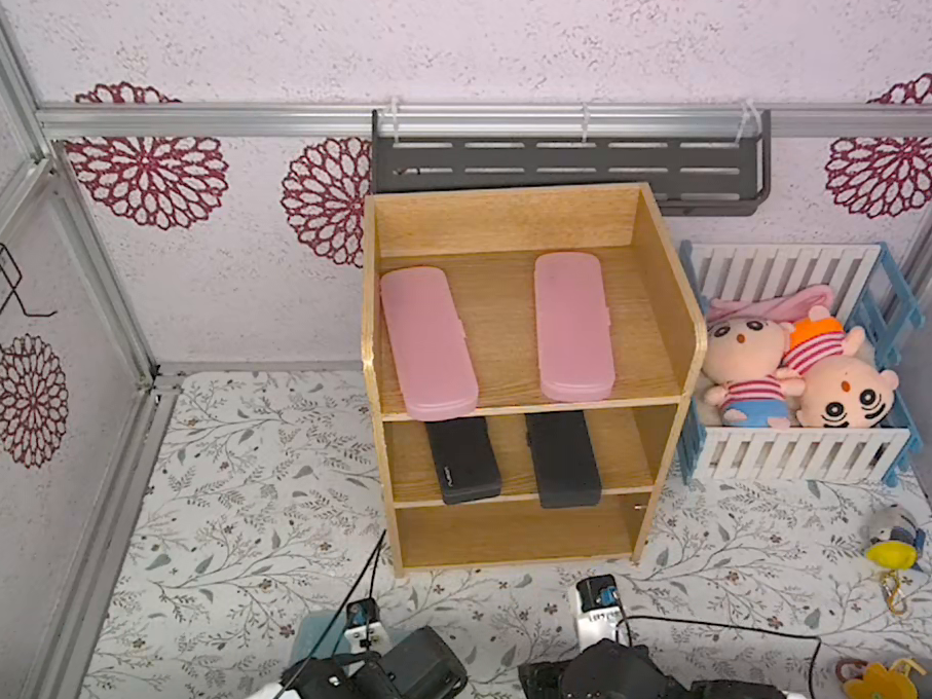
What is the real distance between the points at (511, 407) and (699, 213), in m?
0.406
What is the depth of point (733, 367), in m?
1.059
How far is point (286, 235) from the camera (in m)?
1.102
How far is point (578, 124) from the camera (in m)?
0.946
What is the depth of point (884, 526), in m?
0.995
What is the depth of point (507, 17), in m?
0.875
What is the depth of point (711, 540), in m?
1.034
